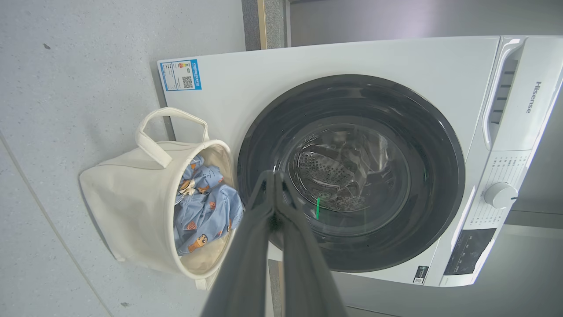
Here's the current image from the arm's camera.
Input: Which object, the blue label sticker or the white washing machine, has more distance to the camera?
Output: The blue label sticker.
Input: How wide does the blue label sticker measure, in centimeters?
Output: 6 centimetres.
